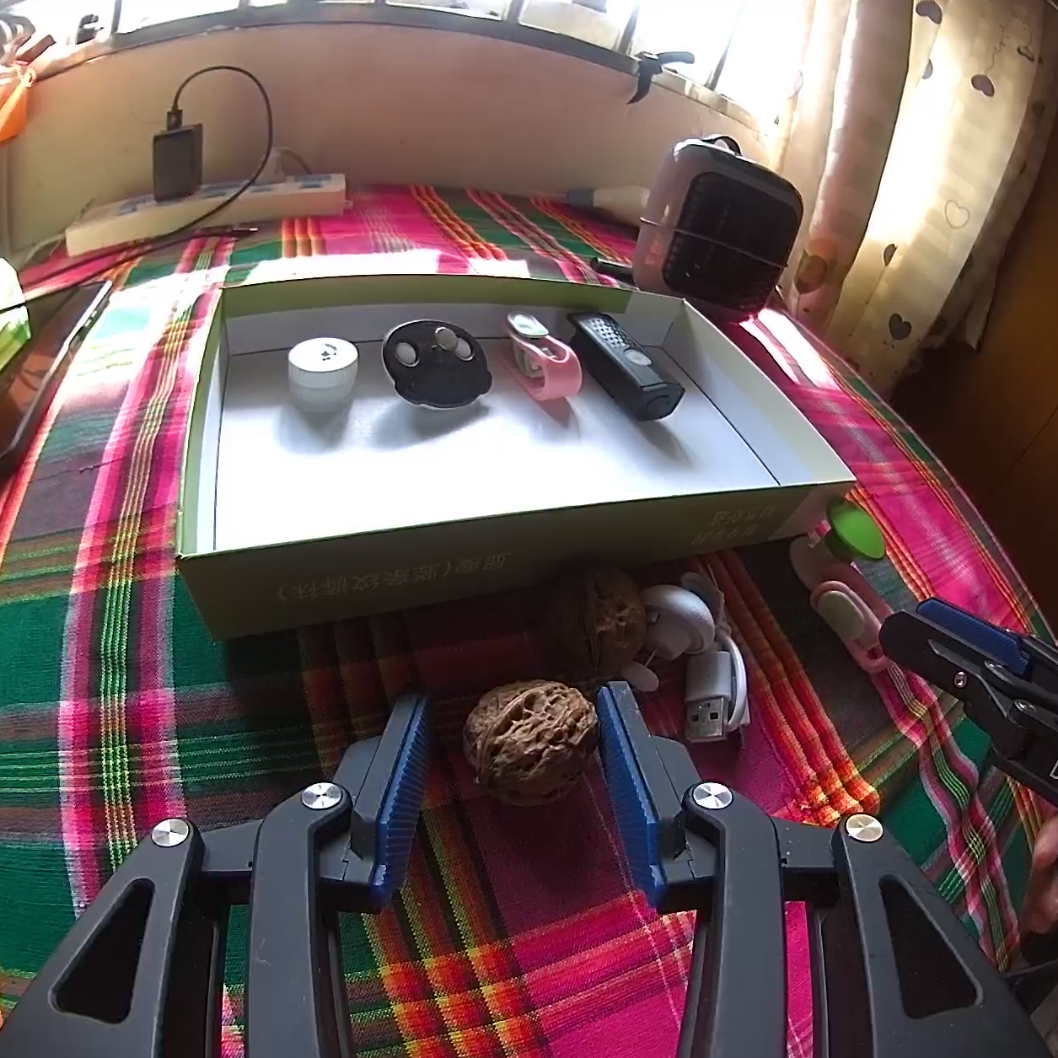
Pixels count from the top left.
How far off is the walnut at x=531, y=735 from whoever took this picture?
I'd estimate 107 mm.
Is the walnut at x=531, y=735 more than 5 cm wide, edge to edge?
No.
